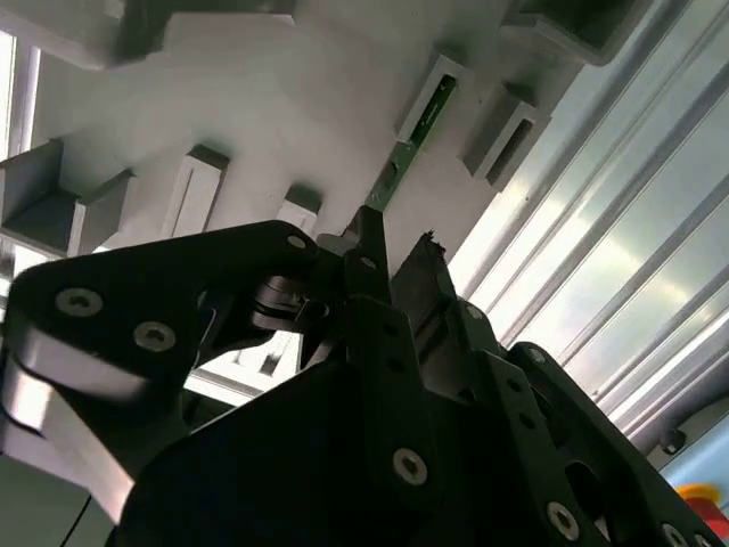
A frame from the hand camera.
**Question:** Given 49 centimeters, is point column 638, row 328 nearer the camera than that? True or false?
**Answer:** true

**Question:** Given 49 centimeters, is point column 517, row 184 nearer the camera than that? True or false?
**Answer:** true

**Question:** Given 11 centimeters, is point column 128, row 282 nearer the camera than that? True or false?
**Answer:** true

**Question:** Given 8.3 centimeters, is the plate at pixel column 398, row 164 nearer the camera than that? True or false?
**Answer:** false

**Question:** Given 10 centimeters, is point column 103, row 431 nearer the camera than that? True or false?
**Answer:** true

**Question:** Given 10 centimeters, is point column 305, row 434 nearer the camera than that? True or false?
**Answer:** true

